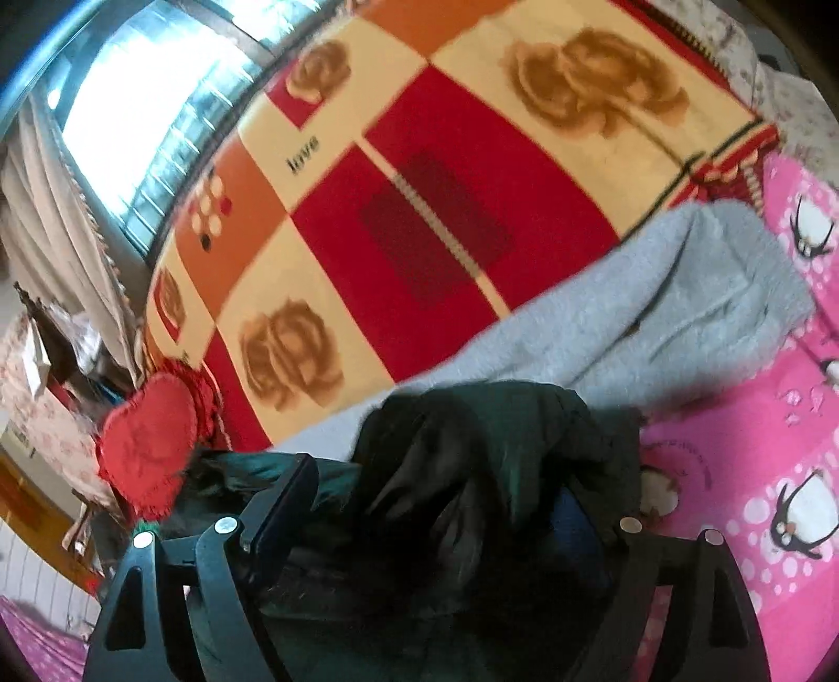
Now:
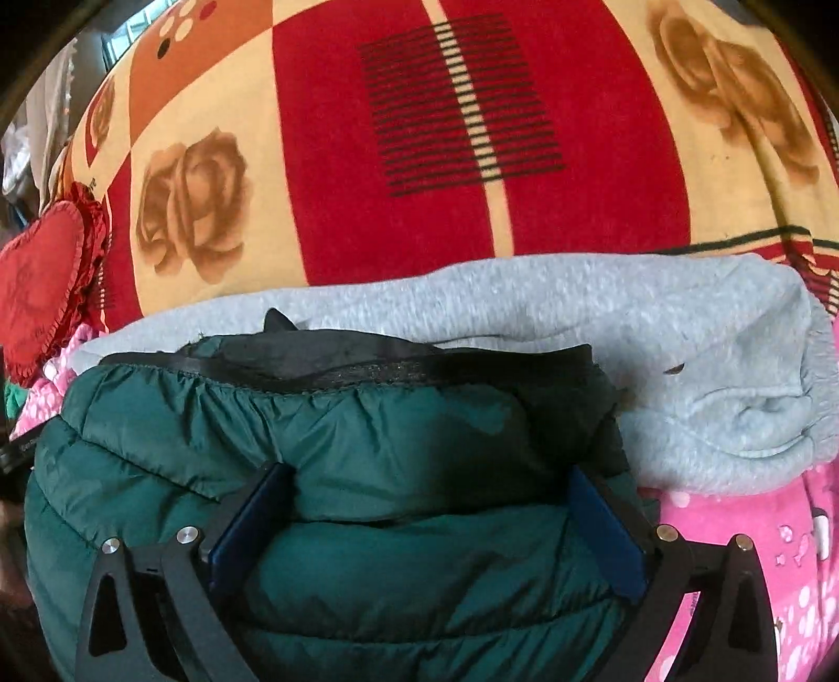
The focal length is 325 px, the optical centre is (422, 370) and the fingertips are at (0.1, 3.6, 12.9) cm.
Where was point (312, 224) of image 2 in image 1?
[383, 345]
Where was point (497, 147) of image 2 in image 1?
[470, 249]
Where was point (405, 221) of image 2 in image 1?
[436, 323]
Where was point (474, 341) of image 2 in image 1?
[499, 377]
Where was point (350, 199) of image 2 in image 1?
[398, 321]
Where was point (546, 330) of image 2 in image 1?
[538, 352]
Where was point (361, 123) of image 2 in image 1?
[382, 268]
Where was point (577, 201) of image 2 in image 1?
[531, 259]
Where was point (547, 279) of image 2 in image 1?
[529, 320]
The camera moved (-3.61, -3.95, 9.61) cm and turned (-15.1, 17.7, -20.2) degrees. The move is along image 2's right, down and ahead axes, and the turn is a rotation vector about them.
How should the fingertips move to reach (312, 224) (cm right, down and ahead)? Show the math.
In image 1: (383, 345)
Lens distortion: too large to triangulate
Depth by eye ~ 20.0 cm
Right of the camera ~ -7.6 cm
Down from the camera ~ -10.1 cm
Offset = (right, down, depth) - fingertips = (-7.6, -10.1, 20.0) - (0.1, 3.6, 12.9) = (-7.7, -13.7, 7.1) cm
Would the fingertips close on that exact spot? no
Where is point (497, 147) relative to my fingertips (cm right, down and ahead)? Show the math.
In image 1: (470, 249)
Lens distortion: too large to triangulate
Depth by eye ~ 15.5 cm
Right of the camera ~ 4.5 cm
Down from the camera ~ -13.2 cm
Offset = (right, down, depth) - fingertips = (4.5, -13.2, 15.5) - (0.1, 3.6, 12.9) = (4.4, -16.8, 2.6) cm
Would the fingertips close on that exact spot? no
